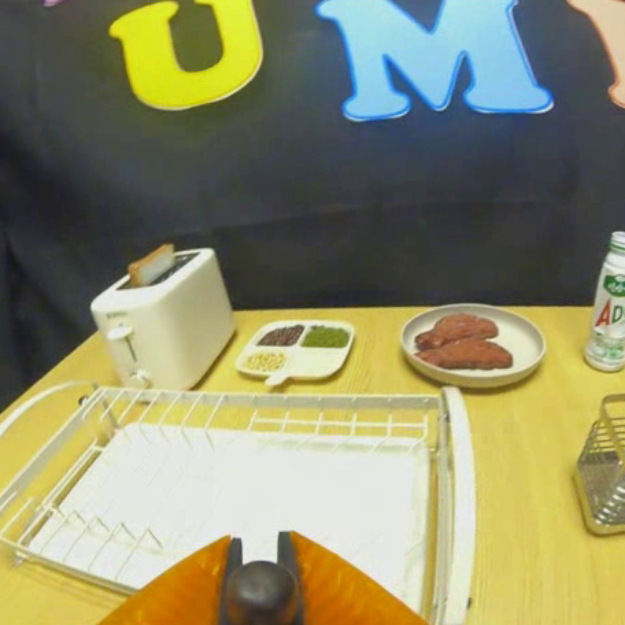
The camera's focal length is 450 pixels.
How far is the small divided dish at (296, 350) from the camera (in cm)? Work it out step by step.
Real size ≈ 16.6 cm
Edges: (238, 357), (351, 346)
Size in pixels = √((351 − 238)² + (357 − 346)²) = 114 px
Depth = focal length × real size ÷ size in pixels = 450 × 16.6 ÷ 114 = 65.5 cm
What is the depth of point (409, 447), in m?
0.418
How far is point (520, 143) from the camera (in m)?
0.554
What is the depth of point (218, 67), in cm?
61.2
